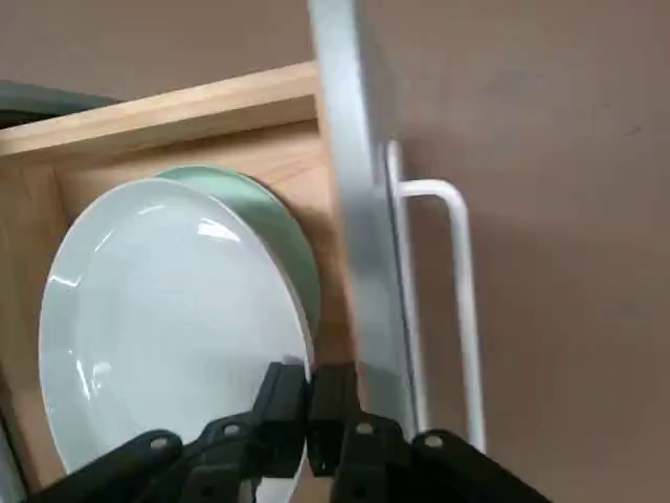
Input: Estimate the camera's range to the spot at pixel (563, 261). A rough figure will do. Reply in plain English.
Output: Seen from the camera, the spot at pixel (563, 261) lies at a depth of 42 cm.
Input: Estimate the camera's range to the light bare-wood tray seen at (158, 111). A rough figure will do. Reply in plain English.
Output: Seen from the camera, the light bare-wood tray seen at (158, 111) lies at a depth of 21 cm.
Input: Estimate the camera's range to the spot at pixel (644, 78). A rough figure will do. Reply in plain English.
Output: Seen from the camera, the spot at pixel (644, 78) lies at a depth of 37 cm.
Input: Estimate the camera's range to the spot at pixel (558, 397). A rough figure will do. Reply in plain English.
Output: Seen from the camera, the spot at pixel (558, 397) lies at a depth of 46 cm.
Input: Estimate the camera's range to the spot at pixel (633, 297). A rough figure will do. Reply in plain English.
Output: Seen from the camera, the spot at pixel (633, 297) lies at a depth of 41 cm.
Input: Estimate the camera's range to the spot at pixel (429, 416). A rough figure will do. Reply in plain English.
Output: Seen from the camera, the spot at pixel (429, 416) lies at a depth of 51 cm.
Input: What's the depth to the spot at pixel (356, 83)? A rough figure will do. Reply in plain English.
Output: The spot at pixel (356, 83) sits 15 cm from the camera.
